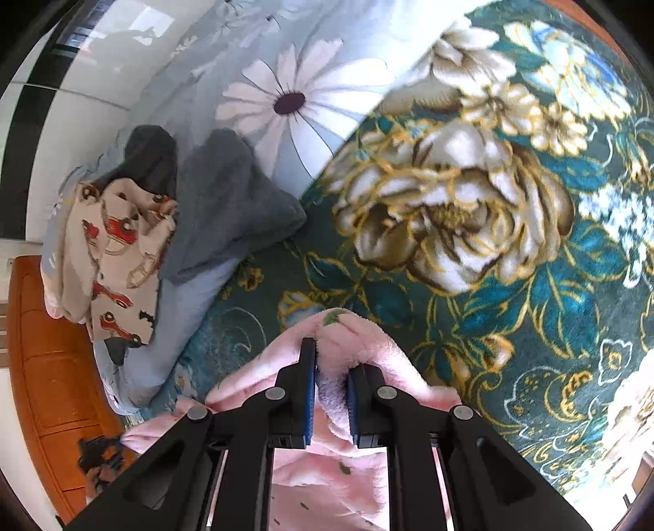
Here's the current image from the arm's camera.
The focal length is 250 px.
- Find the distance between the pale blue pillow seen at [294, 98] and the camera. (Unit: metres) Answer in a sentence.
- The depth is 0.222 m.
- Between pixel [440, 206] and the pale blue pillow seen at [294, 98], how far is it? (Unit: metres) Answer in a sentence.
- That's roughly 0.191 m.
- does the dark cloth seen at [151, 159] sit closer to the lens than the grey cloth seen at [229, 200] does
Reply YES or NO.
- NO
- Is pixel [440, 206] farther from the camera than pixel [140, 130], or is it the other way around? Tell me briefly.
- Probably pixel [140, 130].
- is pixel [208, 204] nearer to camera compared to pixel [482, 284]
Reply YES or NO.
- NO
